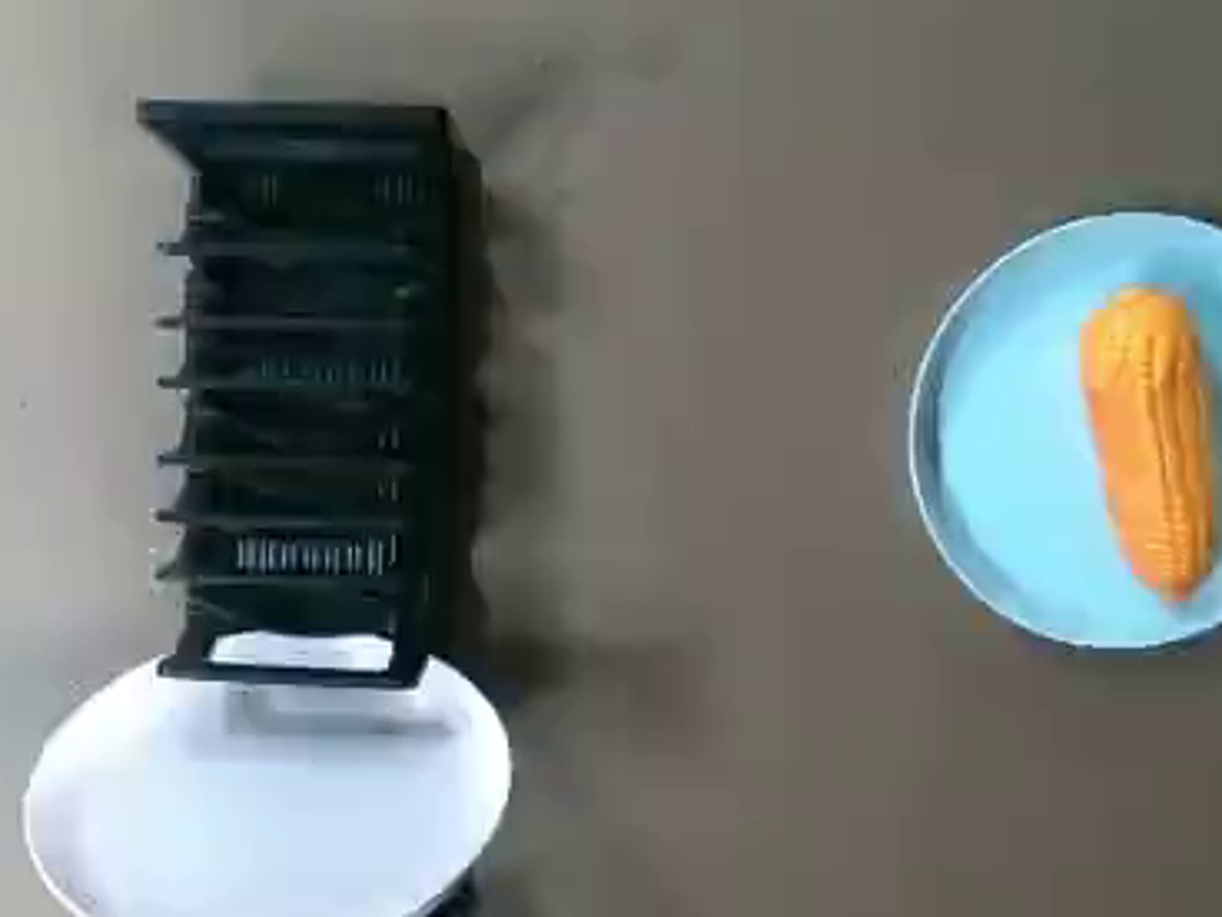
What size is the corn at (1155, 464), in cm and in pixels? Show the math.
Actual span ≈ 13.1 cm
Opposite edges: (1134, 289), (1172, 596)
Span in pixels = √((1172 − 1134)² + (596 − 289)²) = 309 px
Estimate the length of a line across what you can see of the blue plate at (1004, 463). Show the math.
Actual span ≈ 18.6 cm
Opposite edges: (1129, 214), (1129, 646)
Span in pixels = 646 − 214 = 432 px
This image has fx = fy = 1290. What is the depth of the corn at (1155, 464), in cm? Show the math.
Distance from the camera = focal length × actual span ÷ span in pixels = 1290 × 13.1 ÷ 309 = 54.7 cm
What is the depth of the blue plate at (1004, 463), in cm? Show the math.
Distance from the camera = focal length × actual span ÷ span in pixels = 1290 × 18.6 ÷ 432 = 55.5 cm
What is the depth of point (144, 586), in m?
0.583
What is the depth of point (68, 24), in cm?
55.6
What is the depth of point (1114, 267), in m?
0.549
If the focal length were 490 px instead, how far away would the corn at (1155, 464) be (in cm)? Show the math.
Distance from the camera = focal length × actual span ÷ span in pixels = 490 × 13.1 ÷ 309 = 20.8 cm
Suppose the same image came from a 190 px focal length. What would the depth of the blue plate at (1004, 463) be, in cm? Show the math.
Distance from the camera = focal length × actual span ÷ span in pixels = 190 × 18.6 ÷ 432 = 8.2 cm
